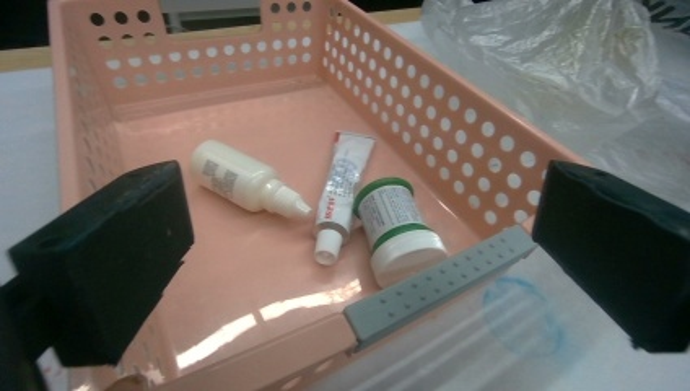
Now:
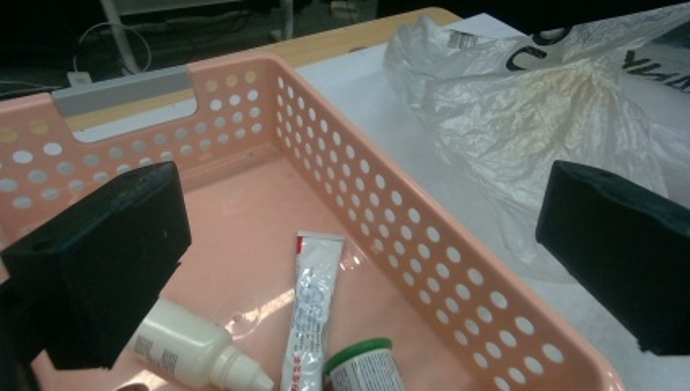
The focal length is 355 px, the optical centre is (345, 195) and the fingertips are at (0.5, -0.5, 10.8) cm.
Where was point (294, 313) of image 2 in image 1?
[330, 173]
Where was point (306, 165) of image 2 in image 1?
[348, 85]
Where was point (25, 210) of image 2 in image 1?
[122, 91]
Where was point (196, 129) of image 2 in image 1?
[257, 47]
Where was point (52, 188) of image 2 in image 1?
[144, 75]
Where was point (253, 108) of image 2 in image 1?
[305, 37]
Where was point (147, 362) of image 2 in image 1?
[211, 183]
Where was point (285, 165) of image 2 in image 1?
[328, 90]
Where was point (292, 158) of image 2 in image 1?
[334, 83]
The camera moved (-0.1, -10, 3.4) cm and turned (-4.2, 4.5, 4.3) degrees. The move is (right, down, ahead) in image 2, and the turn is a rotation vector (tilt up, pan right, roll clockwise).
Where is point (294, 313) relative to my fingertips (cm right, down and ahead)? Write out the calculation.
Match in image 1: (330, 173)
Lens distortion: small
With the camera's turn undone = (330, 173) rotated by (4.2, -4.5, -4.3) degrees = (299, 149)
Shift in y = 149 - 313 = -164 px
Pixels from centre = 149 - 195 = -46 px
Depth = (focal length · move down - pixels from centre · move ahead) / shift = (355 · (-10) - (-46) · 3.4) / (-164) = (-3550 - (-156.4)) / (-164) = -3393.6 / (-164) = 20.7 cm
Right of the camera = (x - centre x) · depth / focal length = (294 - 345) · 20.7 / 355 = -3.0 cm
Down from the camera = (y - centre y) · depth / focal length = (313 - 195) · 20.7 / 355 = 6.9 cm
From the fingertips = (right, down, depth) - fingertips = (-3.0, 6.9, 20.7) - (0.5, -0.5, 10.8) = (-3.5, 7.4, 9.9) cm
Between the fingers? no
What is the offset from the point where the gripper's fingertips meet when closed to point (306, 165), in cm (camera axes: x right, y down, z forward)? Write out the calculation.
Match in image 1: (348, 85)
Lens distortion: small
With the camera's turn undone = (348, 85) rotated by (4.2, -4.5, -4.3) degrees = (310, 56)
Shift in y = 56 - 165 = -109 px
Pixels from centre = 56 - 195 = -139 px
Depth = (focal length · move down - pixels from centre · move ahead) / shift = (355 · (-10) - (-139) · 3.4) / (-109) = (-3550 - (-472.6)) / (-109) = -3077.4 / (-109) = 28.2 cm
Right of the camera = (x - centre x) · depth / focal length = (306 - 345) · 28.2 / 355 = -3.1 cm
Down from the camera = (y - centre y) · depth / focal length = (165 - 195) · 28.2 / 355 = -2.4 cm
From the fingertips = (right, down, depth) - fingertips = (-3.1, -2.4, 28.2) - (0.5, -0.5, 10.8) = (-3.6, -1.9, 17.4) cm
Between the fingers? no
